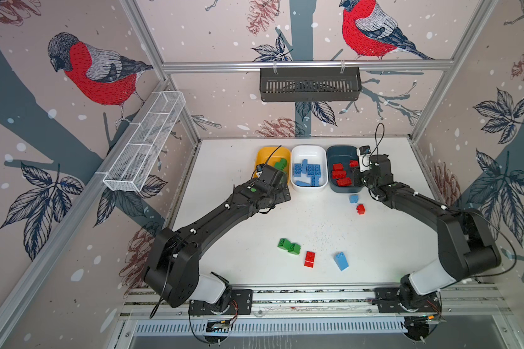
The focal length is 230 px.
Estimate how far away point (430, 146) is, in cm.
113.3
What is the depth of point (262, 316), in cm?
72.4
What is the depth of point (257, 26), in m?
0.865
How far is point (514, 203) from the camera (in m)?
0.690
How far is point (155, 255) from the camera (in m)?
0.435
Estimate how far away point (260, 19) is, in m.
0.846
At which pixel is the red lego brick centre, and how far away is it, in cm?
(344, 182), 102.8 cm
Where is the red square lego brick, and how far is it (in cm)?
(336, 167), 107.6 cm
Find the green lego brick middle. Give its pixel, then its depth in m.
(284, 243), 0.850 m
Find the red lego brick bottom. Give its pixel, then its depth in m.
(309, 261), 0.823 m
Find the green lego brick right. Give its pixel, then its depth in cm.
(294, 248), 83.7 cm
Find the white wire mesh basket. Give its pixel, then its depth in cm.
(126, 173), 70.8 cm
